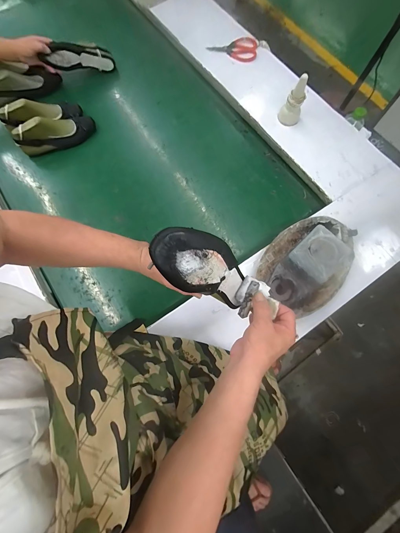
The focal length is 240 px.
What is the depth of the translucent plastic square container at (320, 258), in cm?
54.7
